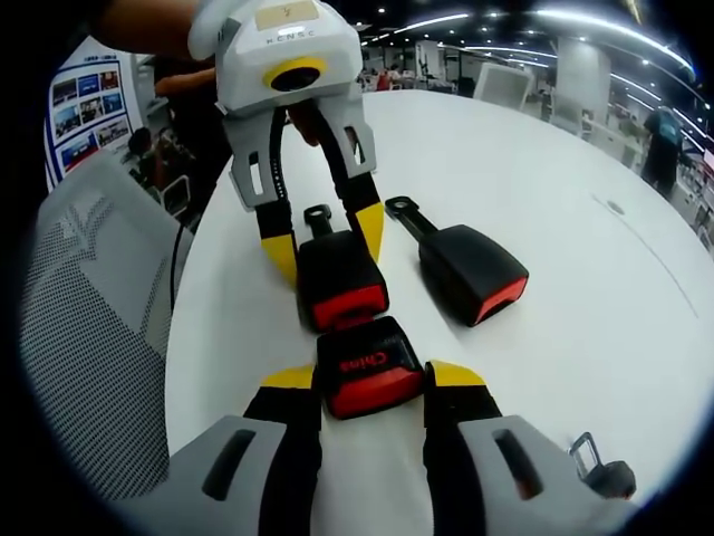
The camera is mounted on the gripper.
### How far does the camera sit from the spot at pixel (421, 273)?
7 in

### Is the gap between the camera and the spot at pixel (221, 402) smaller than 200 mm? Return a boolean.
True

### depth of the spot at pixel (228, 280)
8 in

